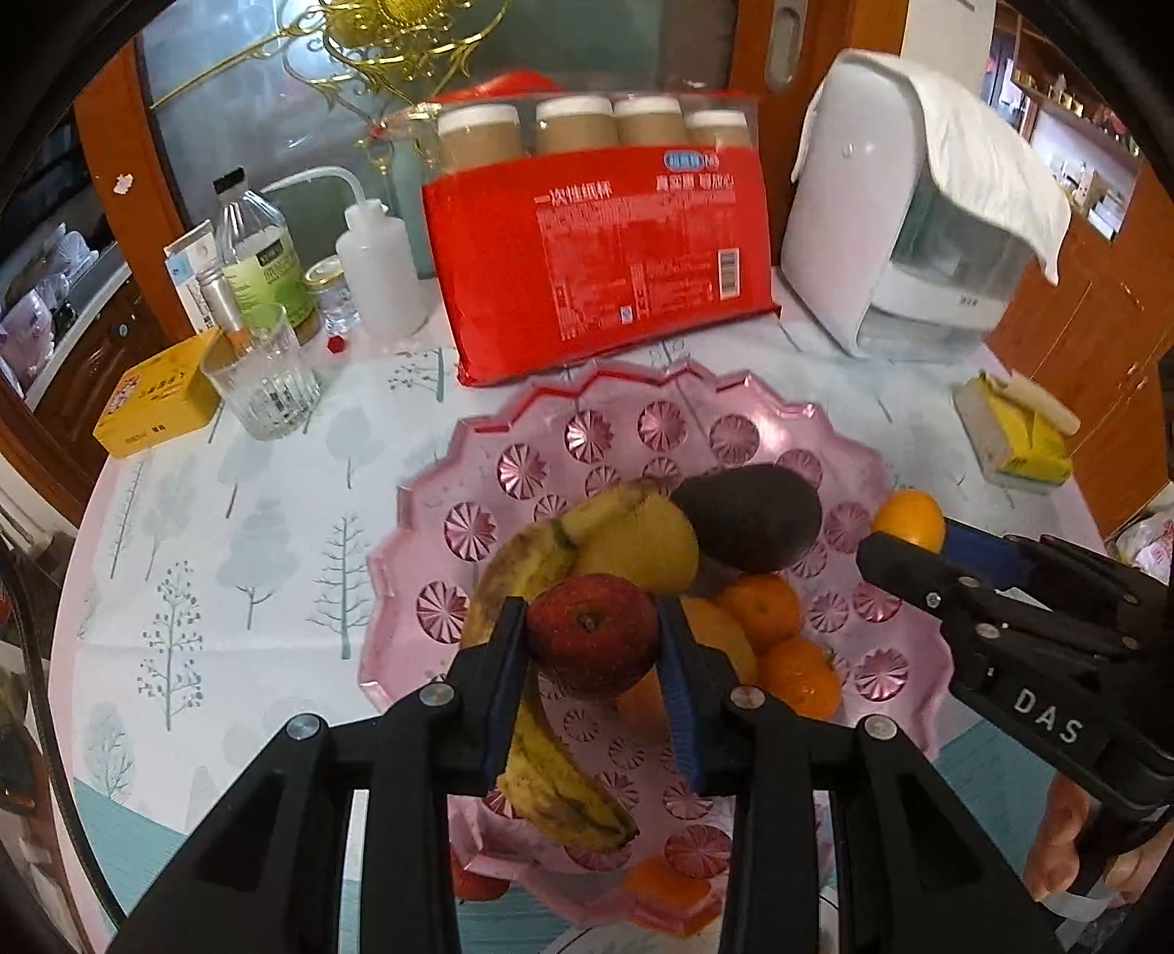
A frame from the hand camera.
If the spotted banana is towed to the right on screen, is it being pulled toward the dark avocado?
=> yes
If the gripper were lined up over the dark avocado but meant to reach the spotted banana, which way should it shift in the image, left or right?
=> left
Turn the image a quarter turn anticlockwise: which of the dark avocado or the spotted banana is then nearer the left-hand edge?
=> the dark avocado
